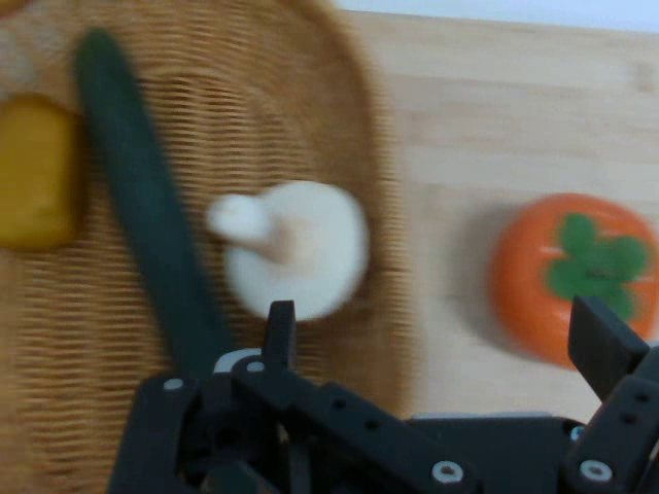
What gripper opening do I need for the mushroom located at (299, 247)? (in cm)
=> approx. 8.0 cm
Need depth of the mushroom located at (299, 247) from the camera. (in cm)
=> approx. 31.2 cm
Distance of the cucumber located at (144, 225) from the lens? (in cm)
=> approx. 31.8 cm
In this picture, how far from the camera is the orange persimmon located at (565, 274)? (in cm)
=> approx. 28.8 cm
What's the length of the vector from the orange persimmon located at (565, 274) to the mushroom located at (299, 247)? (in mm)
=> approx. 127 mm
